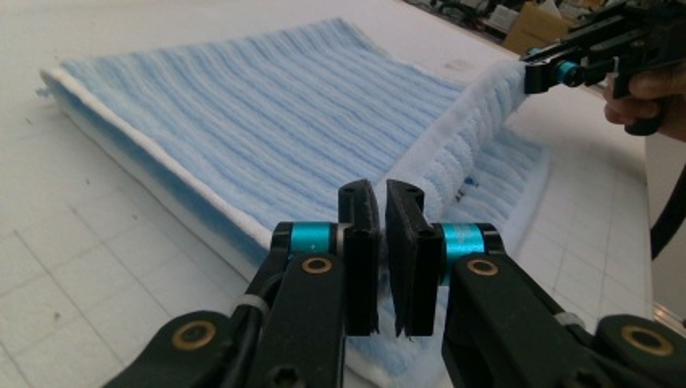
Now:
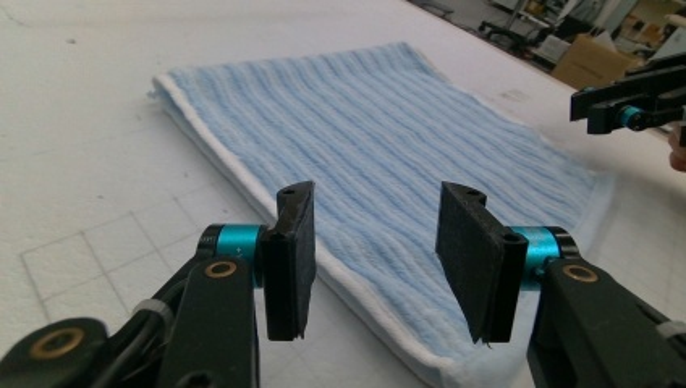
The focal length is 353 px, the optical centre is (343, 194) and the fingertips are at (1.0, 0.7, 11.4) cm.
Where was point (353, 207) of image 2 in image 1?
[283, 190]
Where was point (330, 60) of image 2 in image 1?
[258, 42]
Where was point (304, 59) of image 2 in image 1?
[228, 42]
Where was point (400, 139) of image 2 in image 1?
[335, 120]
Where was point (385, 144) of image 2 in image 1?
[319, 127]
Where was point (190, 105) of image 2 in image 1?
[89, 92]
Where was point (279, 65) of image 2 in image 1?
[198, 51]
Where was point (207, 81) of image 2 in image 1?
[111, 70]
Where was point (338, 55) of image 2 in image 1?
[267, 37]
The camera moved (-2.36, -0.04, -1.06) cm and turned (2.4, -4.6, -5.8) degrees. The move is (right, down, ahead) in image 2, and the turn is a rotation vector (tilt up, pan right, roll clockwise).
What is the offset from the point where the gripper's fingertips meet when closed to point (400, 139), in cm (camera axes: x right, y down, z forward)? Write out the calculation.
Same point in image 1: (335, 120)
Lens distortion: small
Corrected for the turn = (335, 120) rotated by (-2.4, 4.6, 5.8) degrees = (370, 136)
Parallax in x = 370 - 400 = -30 px
Pixels from centre = 370 - 343 = 27 px
Depth = (focal length × move right - pixels from centre × move ahead) / parallax = (353 × (-2.36) - 27 × (-1.06)) / (-30) = (-833.08 - (-28.62)) / (-30) = -804.46 / (-30) = 26.8 cm
Right of the camera = (x - centre x) × depth / focal length = (400 - 343) × 26.8 / 353 = 4.3 cm
Down from the camera = (y - centre y) × depth / focal length = (139 - 194) × 26.8 / 353 = -4.2 cm
From the fingertips = (right, down, depth) - fingertips = (4.3, -4.2, 26.8) - (1.0, 0.7, 11.4) = (3.3, -4.9, 15.4) cm
Between the fingers? no
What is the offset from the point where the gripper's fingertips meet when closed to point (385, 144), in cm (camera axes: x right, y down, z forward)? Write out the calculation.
Same point in image 1: (319, 127)
Lens distortion: small
Corrected for the turn = (319, 127) rotated by (-2.4, 4.6, 5.8) degrees = (353, 142)
Parallax in x = 353 - 385 = -32 px
Pixels from centre = 353 - 343 = 10 px
Depth = (focal length × move right - pixels from centre × move ahead) / parallax = (353 × (-2.36) - 10 × (-1.06)) / (-32) = (-833.08 - (-10.6)) / (-32) = -822.48 / (-32) = 25.7 cm
Right of the camera = (x - centre x) × depth / focal length = (385 - 343) × 25.7 / 353 = 3.1 cm
Down from the camera = (y - centre y) × depth / focal length = (144 - 194) × 25.7 / 353 = -3.6 cm
From the fingertips = (right, down, depth) - fingertips = (3.1, -3.6, 25.7) - (1.0, 0.7, 11.4) = (2.1, -4.3, 14.3) cm
Between the fingers? no
